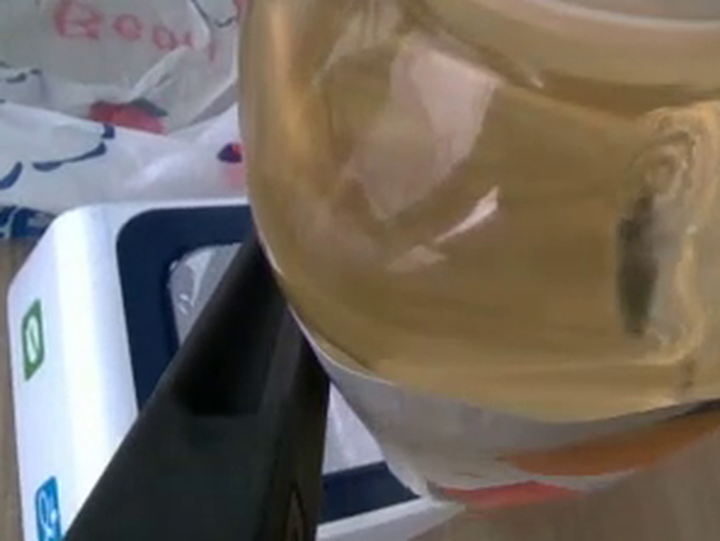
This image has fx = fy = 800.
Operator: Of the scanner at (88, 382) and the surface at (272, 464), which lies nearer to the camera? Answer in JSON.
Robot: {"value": "surface at (272, 464)"}
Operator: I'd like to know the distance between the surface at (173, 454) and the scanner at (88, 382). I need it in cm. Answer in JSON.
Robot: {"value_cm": 12.0}
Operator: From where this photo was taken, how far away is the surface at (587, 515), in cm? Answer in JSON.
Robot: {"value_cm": 28.5}
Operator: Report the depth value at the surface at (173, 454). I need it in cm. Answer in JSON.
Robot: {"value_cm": 7.9}
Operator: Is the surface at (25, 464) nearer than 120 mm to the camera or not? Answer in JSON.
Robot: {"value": false}
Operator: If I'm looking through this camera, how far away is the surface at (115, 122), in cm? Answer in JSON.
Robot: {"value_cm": 27.8}
